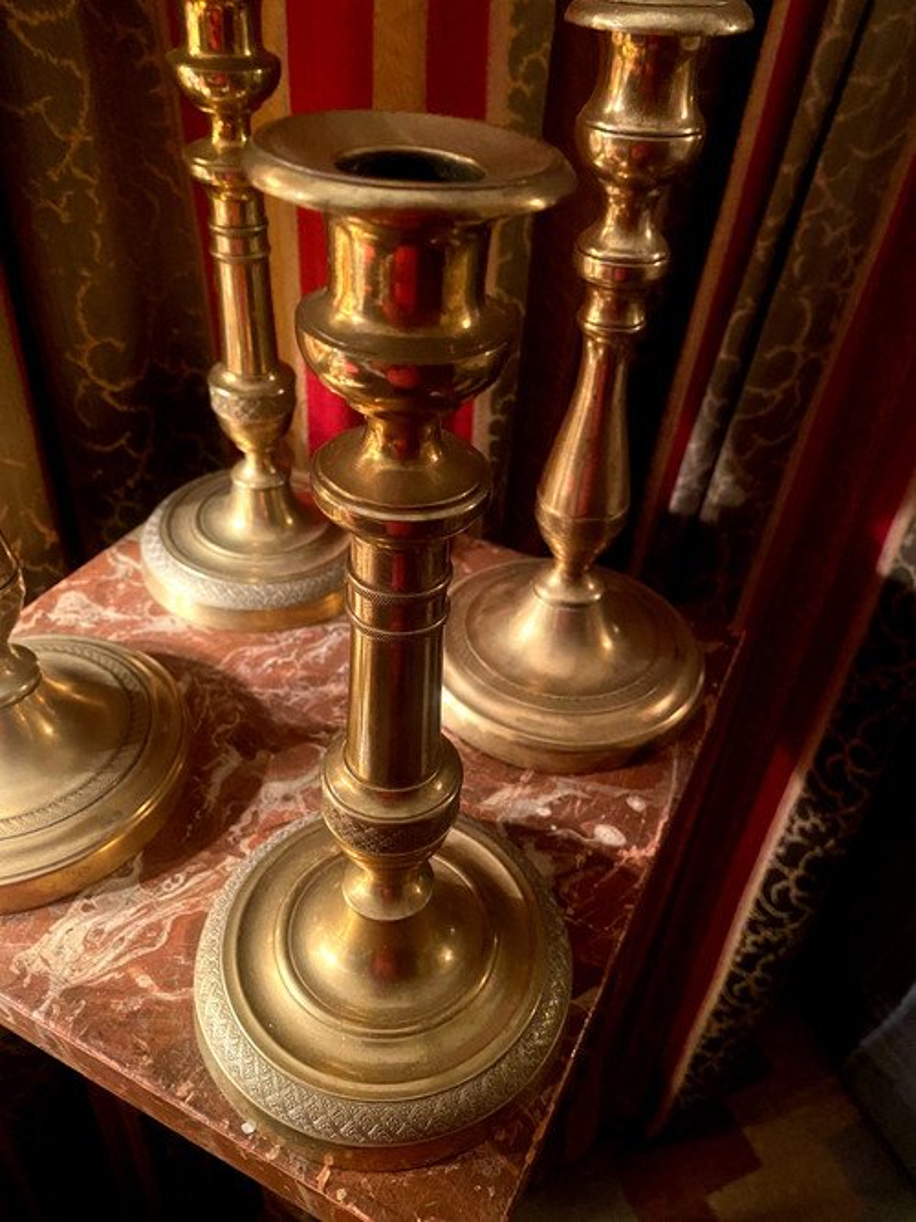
How far back from the lens is the candle cup rim seen at (374, 132)?
Approximately 341 mm.
Give me the depth of the brass candlestick seen at (392, 889).
Approximately 426 mm.
I need to know if the dark opening in candle socket is closer than 600 mm to the camera.
Yes.
what's the gap in depth from the spot at (66, 803) to the spot at (523, 667)
Approximately 77 mm.
I'm checking: the spot at (301, 937) further than 800 mm from the camera?
No.
